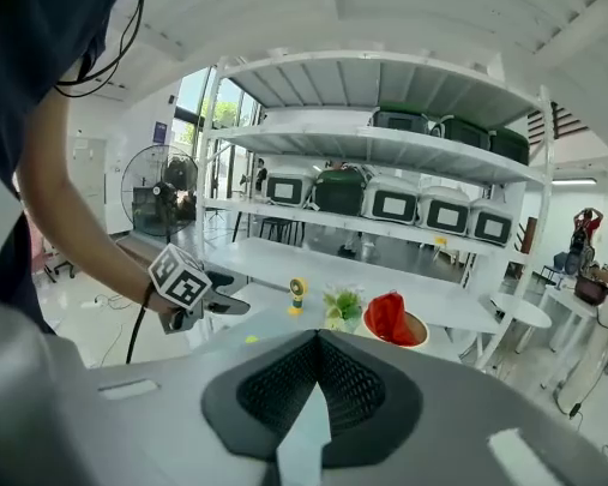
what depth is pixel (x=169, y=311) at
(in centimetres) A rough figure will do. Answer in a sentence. Looking through the camera, pixel (x=169, y=311) is about 30 centimetres away.
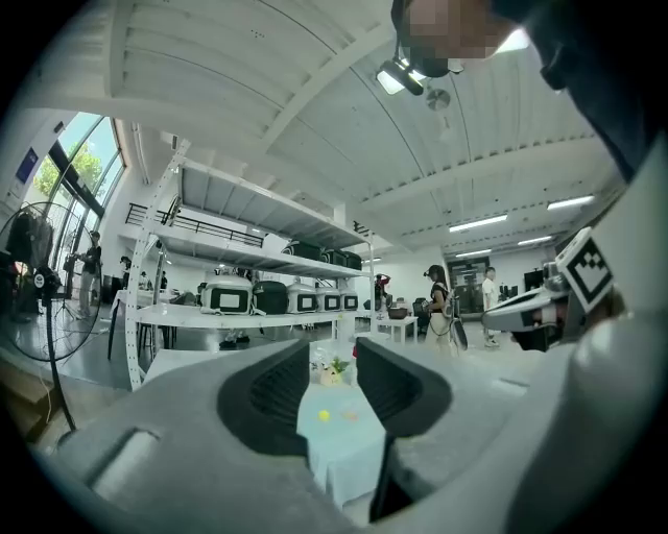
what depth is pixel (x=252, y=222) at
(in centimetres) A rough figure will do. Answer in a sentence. Looking through the camera, pixel (x=252, y=222) is about 143 centimetres away.
